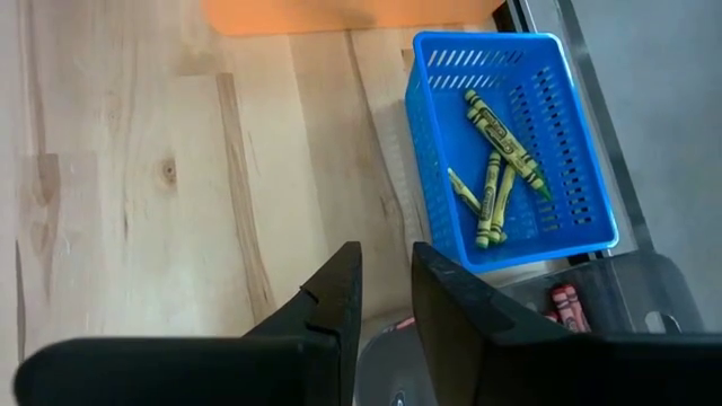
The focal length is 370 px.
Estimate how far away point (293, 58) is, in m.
0.27
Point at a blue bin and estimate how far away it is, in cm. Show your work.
Position in the image: (587, 193)
Opposite edges: (483, 33), (530, 262)
Size in the image = sqrt((530 - 483)^2 + (262 - 33)^2) = 234 px
Actual size: about 15.0 cm
Distance = focal length * actual size / size in the image = 370 * 15.0 / 234 = 23.7 cm
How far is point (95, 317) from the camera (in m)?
0.21
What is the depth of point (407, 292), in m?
0.25
